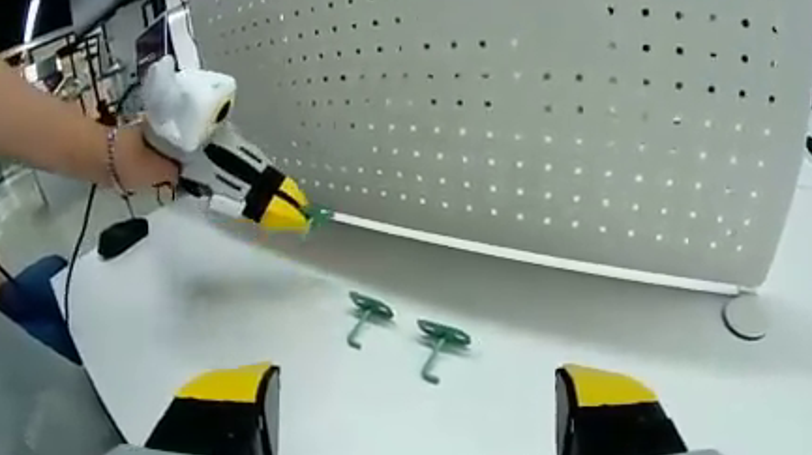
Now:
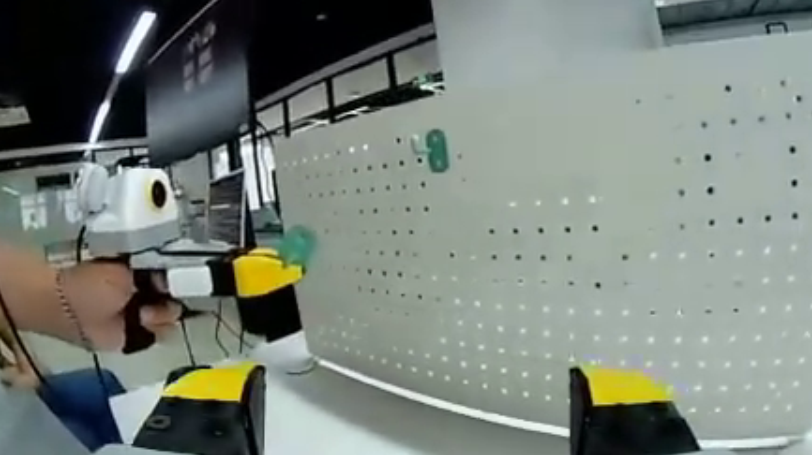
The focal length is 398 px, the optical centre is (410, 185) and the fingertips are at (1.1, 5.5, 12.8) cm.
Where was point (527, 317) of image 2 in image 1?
[443, 138]
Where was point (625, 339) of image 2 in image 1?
[549, 168]
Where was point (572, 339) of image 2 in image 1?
[493, 165]
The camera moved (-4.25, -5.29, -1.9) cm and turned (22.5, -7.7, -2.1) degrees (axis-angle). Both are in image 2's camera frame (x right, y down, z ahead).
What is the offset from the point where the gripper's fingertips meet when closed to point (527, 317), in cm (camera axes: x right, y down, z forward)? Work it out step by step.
In image 1: (443, 138)
Lens distortion: too large to triangulate
Depth by eye ~ 36.2 cm
Right of the camera ~ 11.5 cm
Down from the camera ~ 12.9 cm
From the fingertips = (right, down, depth) - fingertips = (11.5, 12.9, 36.2) - (1.1, 5.5, 12.8) = (10.4, 7.4, 23.4) cm
Between the fingers? no
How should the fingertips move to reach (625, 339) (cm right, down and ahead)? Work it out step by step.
In image 1: (549, 168)
Lens distortion: too large to triangulate
Depth by eye ~ 30.0 cm
Right of the camera ~ 19.3 cm
Down from the camera ~ 13.9 cm
From the fingertips = (right, down, depth) - fingertips = (19.3, 13.9, 30.0) - (1.1, 5.5, 12.8) = (18.2, 8.4, 17.2) cm
Between the fingers? no
